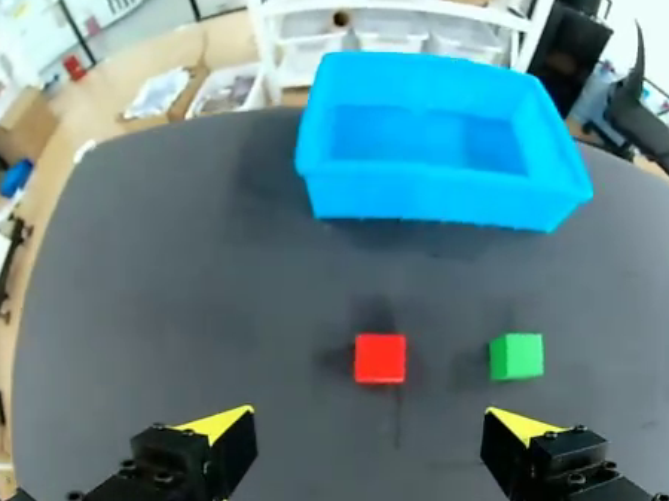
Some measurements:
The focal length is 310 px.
(1) Give me the difference in range between the spot at pixel column 549, row 89 and the open blue plastic box at pixel column 437, row 194, the first being farther. Give it in inches.
Solution: Around 38.0 inches.
(2) What's the range from the camera to the small green cube at pixel column 518, row 357 (inches)?
Solution: Around 7.0 inches.
(3) Give the depth of the spot at pixel column 289, row 388 relative to the camera. Give it in inches.
Solution: Around 8.2 inches.
(4) Taking the small red cube at pixel column 381, row 359 as the reference, how far behind it is the spot at pixel column 191, row 66 in depth (inches)?
Solution: Around 44.5 inches.
